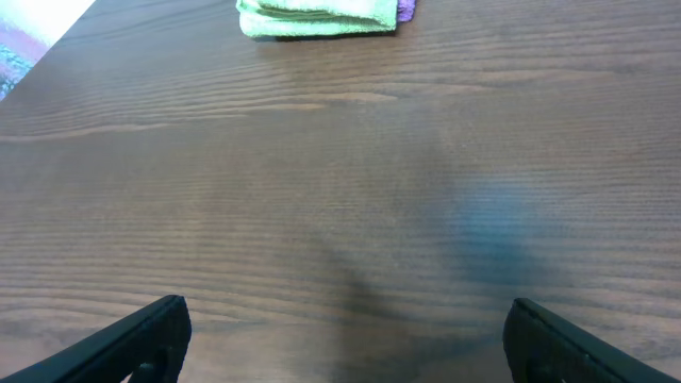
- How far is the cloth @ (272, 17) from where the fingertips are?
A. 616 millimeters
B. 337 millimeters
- B. 337 millimeters
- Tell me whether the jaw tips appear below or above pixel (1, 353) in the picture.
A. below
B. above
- B. above
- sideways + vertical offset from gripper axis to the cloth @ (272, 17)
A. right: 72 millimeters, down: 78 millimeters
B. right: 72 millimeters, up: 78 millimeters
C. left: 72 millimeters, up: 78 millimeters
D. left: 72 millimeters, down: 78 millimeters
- C. left: 72 millimeters, up: 78 millimeters
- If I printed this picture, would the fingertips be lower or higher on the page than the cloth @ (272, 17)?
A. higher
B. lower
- B. lower
